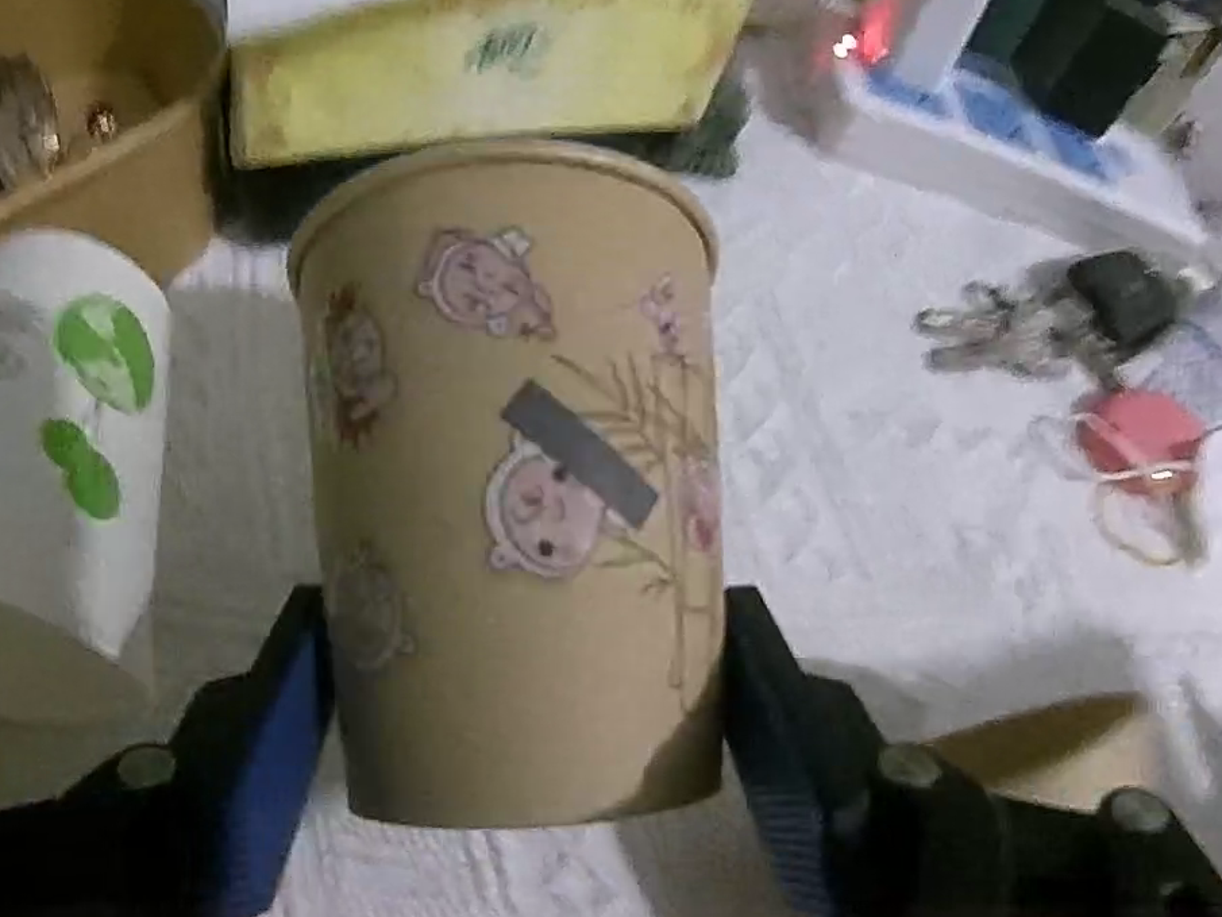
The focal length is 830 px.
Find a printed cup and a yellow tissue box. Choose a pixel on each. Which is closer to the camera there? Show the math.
Printed cup: pixel (502, 307), depth ≈ 11.0 cm
Yellow tissue box: pixel (623, 39), depth ≈ 19.5 cm
Compare the depths: 11.0 < 19.5
Answer: printed cup
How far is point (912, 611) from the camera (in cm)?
19.2
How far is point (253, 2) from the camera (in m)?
0.154
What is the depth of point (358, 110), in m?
0.191
